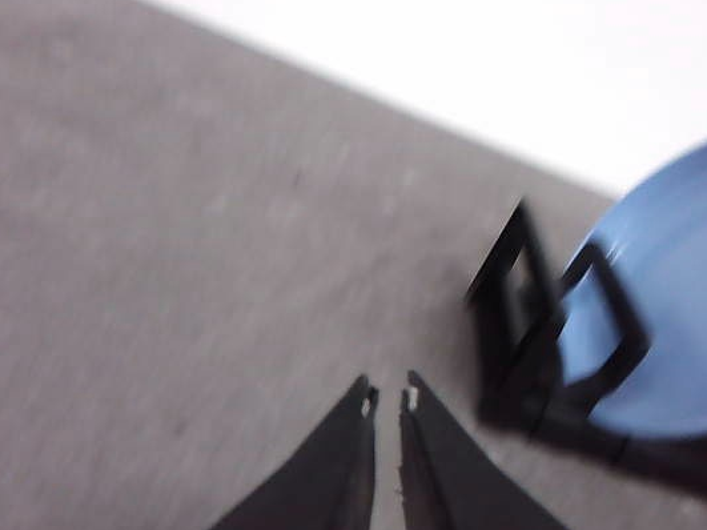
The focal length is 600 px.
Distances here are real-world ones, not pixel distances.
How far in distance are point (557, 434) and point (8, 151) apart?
35.3 cm

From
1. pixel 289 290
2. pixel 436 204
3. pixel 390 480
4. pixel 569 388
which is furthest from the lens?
pixel 436 204

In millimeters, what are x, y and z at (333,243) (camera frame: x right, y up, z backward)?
(-14, 15, -415)

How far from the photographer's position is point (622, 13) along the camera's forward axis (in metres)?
0.635

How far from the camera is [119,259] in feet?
1.069

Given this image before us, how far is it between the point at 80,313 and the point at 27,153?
0.142 m

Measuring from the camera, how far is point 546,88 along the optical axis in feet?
2.256

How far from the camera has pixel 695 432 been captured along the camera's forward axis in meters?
0.268

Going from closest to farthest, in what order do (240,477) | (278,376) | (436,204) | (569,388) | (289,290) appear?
1. (240,477)
2. (278,376)
3. (569,388)
4. (289,290)
5. (436,204)

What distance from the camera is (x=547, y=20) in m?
0.649

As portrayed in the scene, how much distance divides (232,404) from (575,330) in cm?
22.6

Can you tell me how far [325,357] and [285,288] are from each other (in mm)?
56

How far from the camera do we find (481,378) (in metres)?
0.352

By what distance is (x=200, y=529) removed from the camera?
224 mm

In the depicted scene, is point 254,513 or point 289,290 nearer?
point 254,513

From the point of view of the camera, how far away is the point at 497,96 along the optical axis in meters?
0.700

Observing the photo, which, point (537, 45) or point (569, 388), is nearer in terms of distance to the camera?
point (569, 388)

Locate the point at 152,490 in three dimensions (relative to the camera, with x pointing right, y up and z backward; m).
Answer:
(-0.073, -0.082, -0.230)

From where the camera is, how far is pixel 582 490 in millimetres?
307

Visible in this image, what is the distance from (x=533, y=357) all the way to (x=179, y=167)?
26.9cm

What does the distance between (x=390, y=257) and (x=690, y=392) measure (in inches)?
8.01

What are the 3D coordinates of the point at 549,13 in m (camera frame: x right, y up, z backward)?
(0.214, 0.274, -0.645)
